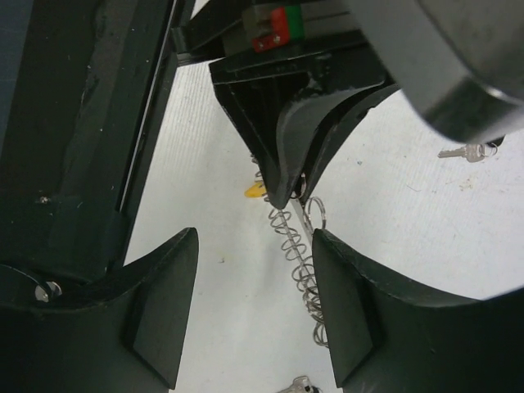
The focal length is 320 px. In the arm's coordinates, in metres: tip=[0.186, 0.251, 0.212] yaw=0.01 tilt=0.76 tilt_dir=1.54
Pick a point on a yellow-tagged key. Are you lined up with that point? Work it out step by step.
Yellow-tagged key: at (257, 190)
Spot straight below the gripper: (250, 190)
Offset right in the picture ≈ 0.009 m
Offset up in the picture ≈ 0.000 m
Picture right, in the arm's axes = (cos(yaw), sin(yaw)) = (cos(0.01), sin(0.01)) = (1.000, 0.010)
Picture up, in the arm's axes = (-sin(yaw), cos(yaw)) = (-0.010, 1.000)
Move = offset right · picture right + offset up · picture up = 0.009 · (1.000, 0.010) + 0.000 · (-0.010, 1.000) = (0.009, 0.000) m
New position = tip + move = (0.186, 0.251) + (0.009, 0.000) = (0.195, 0.251) m
Length of the move = √(0.009² + 0.000²) = 0.009 m
Lined up (within 0.02 m)? 0.009 < 0.02, so yes
